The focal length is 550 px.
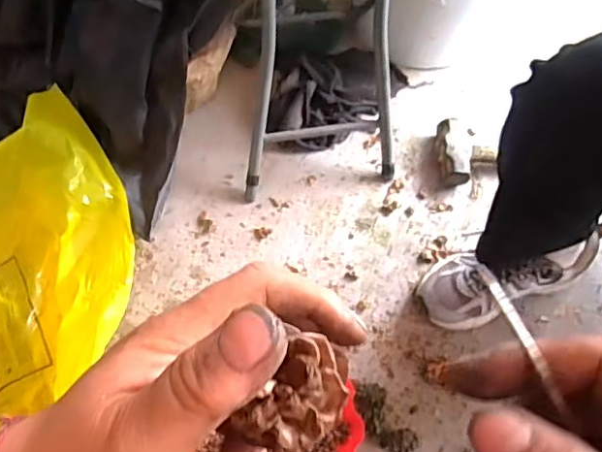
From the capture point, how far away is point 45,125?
80.4 centimetres

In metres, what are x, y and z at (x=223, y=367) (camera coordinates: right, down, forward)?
(-0.023, 0.041, 0.157)

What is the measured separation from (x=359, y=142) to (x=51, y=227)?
527 mm

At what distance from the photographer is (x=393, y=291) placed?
86.8cm

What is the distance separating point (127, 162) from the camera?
847mm

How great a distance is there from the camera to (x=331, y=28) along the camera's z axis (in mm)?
1015

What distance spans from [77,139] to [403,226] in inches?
20.80

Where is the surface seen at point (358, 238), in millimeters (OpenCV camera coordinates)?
(82, 22, 903)

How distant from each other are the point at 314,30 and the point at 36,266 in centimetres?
61.3

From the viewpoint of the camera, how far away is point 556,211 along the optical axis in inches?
25.33

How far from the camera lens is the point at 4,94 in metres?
0.920

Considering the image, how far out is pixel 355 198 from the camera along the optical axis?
936 mm

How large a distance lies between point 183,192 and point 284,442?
73.6 cm

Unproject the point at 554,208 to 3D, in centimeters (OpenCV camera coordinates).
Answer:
(25.8, -1.6, 63.4)

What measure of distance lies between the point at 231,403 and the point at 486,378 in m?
0.085

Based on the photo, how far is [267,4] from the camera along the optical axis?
2.506ft

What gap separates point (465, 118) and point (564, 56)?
0.538 metres

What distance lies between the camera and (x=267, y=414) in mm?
185
